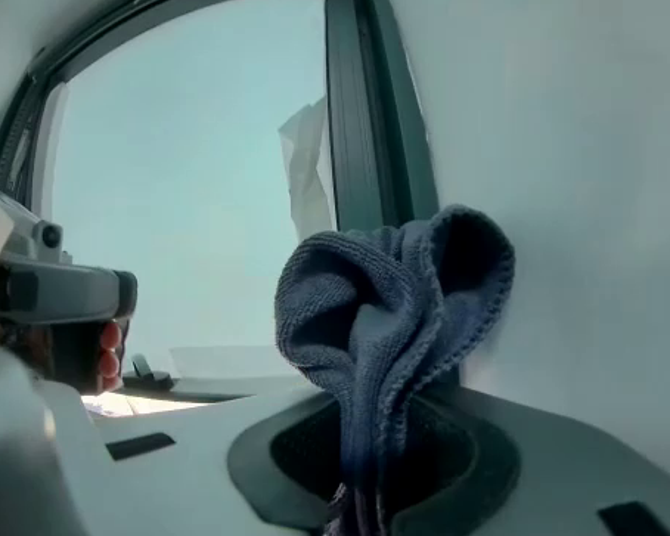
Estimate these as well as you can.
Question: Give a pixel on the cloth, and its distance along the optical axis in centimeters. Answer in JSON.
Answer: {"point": [390, 310], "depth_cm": 8.8}

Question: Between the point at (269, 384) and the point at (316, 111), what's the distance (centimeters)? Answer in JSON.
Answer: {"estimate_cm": 41.8}

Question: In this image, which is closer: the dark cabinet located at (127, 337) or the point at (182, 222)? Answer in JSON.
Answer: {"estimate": null}

